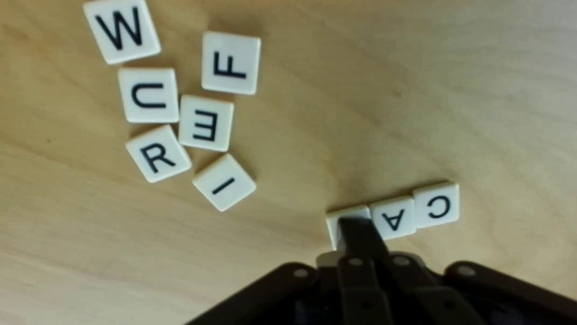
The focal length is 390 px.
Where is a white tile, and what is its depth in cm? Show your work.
Location: (230, 50)
Endpoints: (226, 92), (232, 34)
Size in the image = √((232 - 226)² + (92 - 34)²) = 58 px
Real size ≈ 1.8 cm
Distance = focal length × real size / size in the image = 390 × 1.8 / 58 = 12.1 cm
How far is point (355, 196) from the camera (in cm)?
16.7
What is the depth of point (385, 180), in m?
0.16
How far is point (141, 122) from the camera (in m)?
0.14
